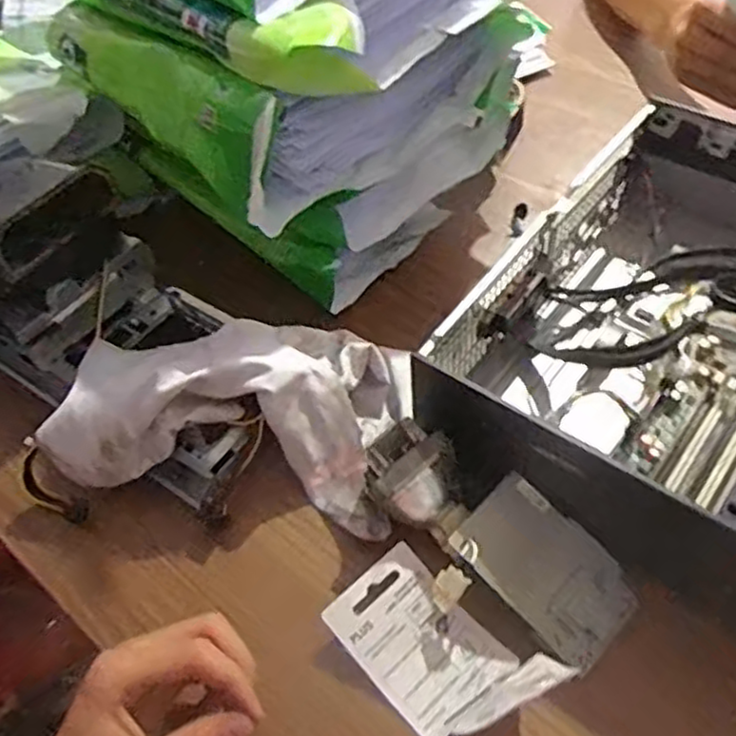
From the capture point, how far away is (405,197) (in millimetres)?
591

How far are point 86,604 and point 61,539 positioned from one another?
0.053m

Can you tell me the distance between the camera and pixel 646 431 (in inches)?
19.47

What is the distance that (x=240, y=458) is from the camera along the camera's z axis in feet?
1.657

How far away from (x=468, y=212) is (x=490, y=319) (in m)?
0.184

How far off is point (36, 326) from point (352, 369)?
0.824ft

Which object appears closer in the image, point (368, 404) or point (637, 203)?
point (368, 404)

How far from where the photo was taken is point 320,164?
534 mm

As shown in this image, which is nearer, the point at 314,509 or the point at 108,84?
the point at 314,509

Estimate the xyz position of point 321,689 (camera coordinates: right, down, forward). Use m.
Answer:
(-0.028, 0.192, 0.431)

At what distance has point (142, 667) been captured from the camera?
35.6 cm

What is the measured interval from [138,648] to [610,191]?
515mm

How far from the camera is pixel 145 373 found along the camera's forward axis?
495 mm

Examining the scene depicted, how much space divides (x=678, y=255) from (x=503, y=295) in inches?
6.99

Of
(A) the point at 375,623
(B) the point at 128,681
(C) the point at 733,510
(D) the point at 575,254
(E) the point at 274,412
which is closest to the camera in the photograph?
(B) the point at 128,681

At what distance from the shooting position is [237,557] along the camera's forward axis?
0.489m

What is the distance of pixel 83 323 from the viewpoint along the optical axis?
58.1 cm

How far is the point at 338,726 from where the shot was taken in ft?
1.379

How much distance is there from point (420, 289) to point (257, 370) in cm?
22.0

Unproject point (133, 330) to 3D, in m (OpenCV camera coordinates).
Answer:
(-0.189, -0.030, 0.581)

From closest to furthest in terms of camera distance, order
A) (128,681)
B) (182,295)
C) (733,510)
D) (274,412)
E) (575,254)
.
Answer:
(128,681), (733,510), (274,412), (182,295), (575,254)

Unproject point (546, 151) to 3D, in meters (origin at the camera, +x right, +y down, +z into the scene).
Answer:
(0.189, -0.229, 0.765)

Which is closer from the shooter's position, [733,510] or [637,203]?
[733,510]
